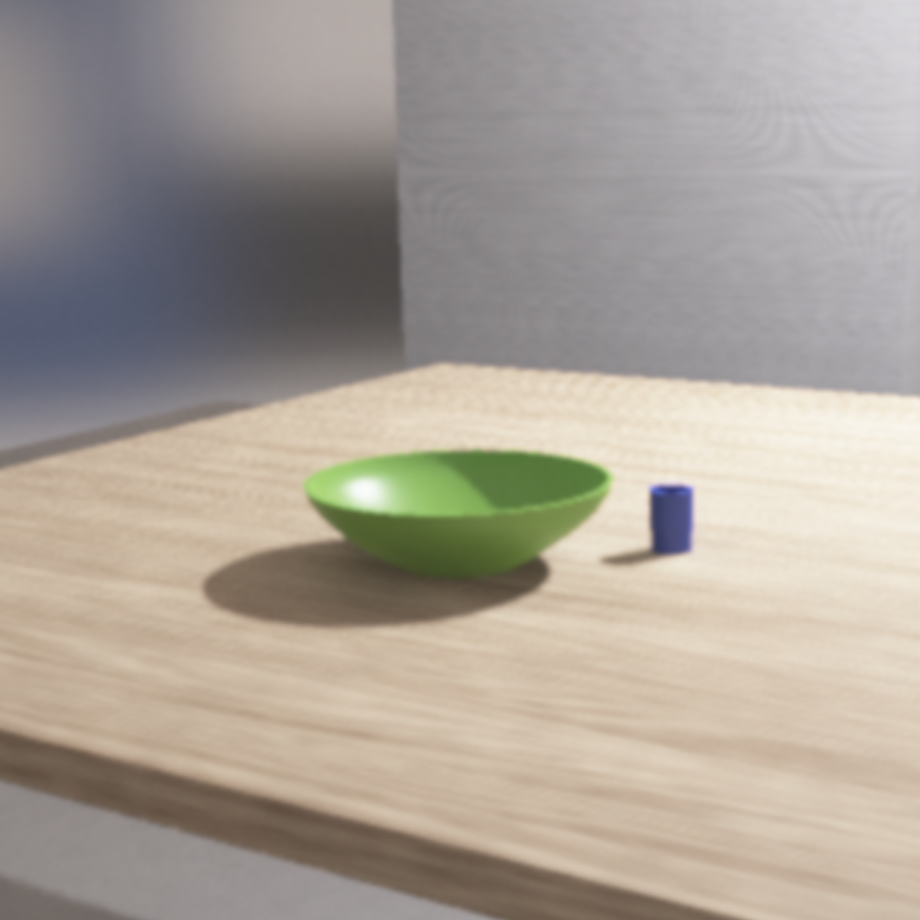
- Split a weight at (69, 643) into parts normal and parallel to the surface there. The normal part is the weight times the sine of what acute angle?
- 90 deg
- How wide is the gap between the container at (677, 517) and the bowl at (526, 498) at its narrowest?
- 30 mm
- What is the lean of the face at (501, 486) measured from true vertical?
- 45 deg
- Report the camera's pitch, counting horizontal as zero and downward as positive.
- 12 deg
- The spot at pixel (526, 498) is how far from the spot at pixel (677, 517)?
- 120 mm
